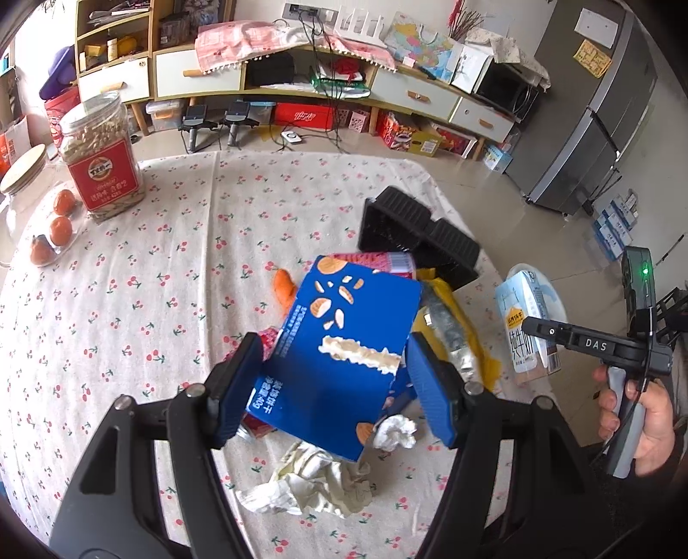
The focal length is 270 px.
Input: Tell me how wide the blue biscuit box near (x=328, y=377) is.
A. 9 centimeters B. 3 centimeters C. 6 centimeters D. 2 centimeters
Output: C. 6 centimeters
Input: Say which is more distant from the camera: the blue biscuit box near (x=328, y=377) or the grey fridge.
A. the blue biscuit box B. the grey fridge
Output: B. the grey fridge
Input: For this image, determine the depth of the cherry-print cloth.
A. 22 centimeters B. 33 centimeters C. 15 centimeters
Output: A. 22 centimeters
